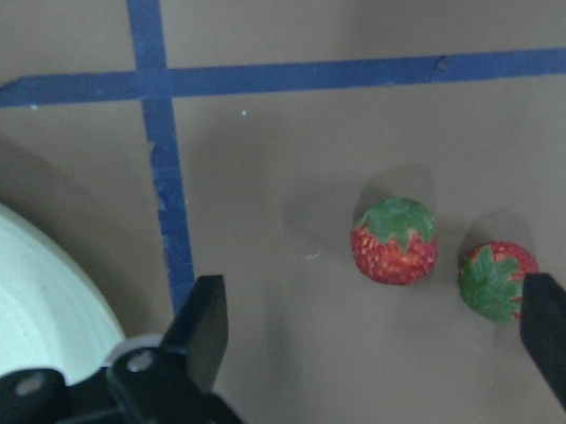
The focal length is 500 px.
Question: The plate at (54, 322) is where the green leafy cap at (398, 217) has to end up. Which way does it move, left or right?
Answer: left

Question: Going by the photo, to move the plate at (54, 322) to where the strawberry at (393, 239) is, would you go right or left?
Answer: right

Question: Is the strawberry at (393, 239) over 1.3 centimetres across?
Answer: yep

Question: As seen in the frame, should the green leafy cap at (398, 217) be carried up or down to reach the plate at (54, 322)?
Answer: down

Question: Which direction on screen, down or up, brings the plate at (54, 322) to the strawberry at (393, 239)?
Answer: up

